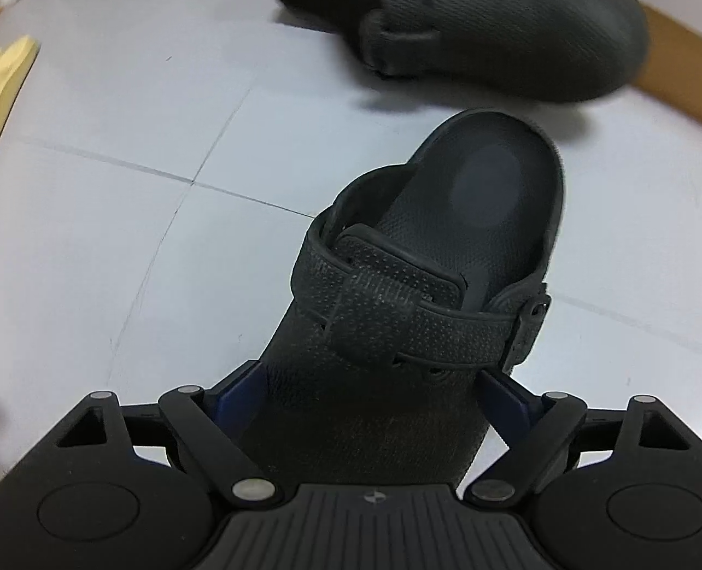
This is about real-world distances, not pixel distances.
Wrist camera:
The estimated distance from the spot at pixel (91, 66) to the spot at pixel (142, 335) is 32.2 centimetres.
Of the spot at pixel (657, 524) and the spot at pixel (91, 66), the lower depth value goes to the spot at pixel (657, 524).
The 3D distance between the spot at pixel (598, 516) and the spot at pixel (657, 524) comes to 1.0 centimetres.
Taking the spot at pixel (433, 536) as the reference, the spot at pixel (183, 189) is farther away by 21.4 centimetres.
The spot at pixel (598, 516) is at a depth of 4.3 centimetres.
From the viewpoint of this photo, the spot at pixel (58, 86) is 32.9 centimetres away.
The photo places the spot at pixel (142, 335) at a depth of 23.4 centimetres.
